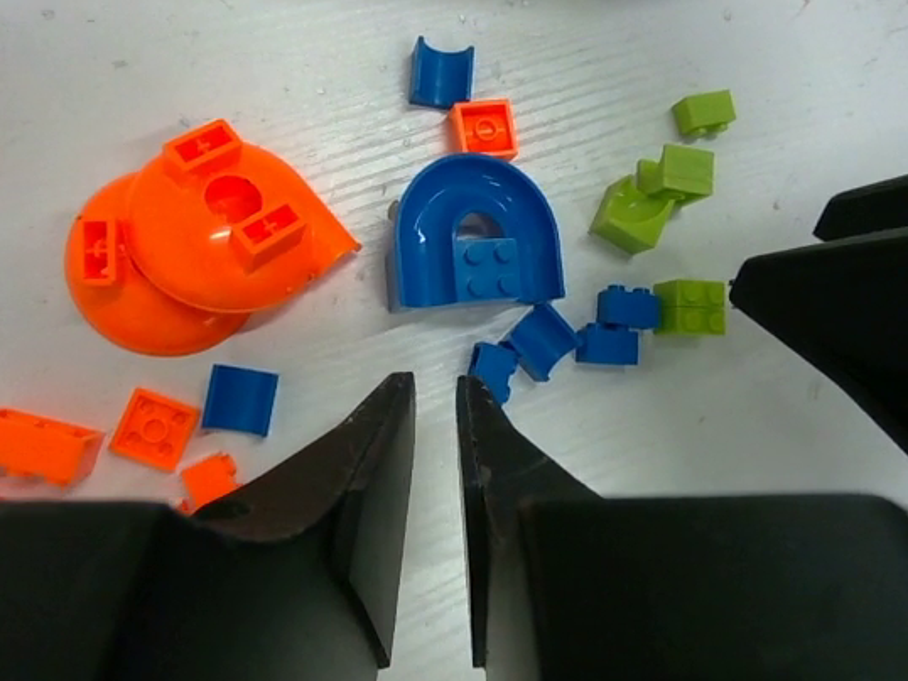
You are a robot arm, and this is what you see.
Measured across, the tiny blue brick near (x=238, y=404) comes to 1.5 cm.
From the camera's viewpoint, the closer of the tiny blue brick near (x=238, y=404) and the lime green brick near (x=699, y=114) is the tiny blue brick.
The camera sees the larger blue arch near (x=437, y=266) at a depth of 16.7 cm.
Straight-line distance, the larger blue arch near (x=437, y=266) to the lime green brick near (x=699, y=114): 9.7 cm.
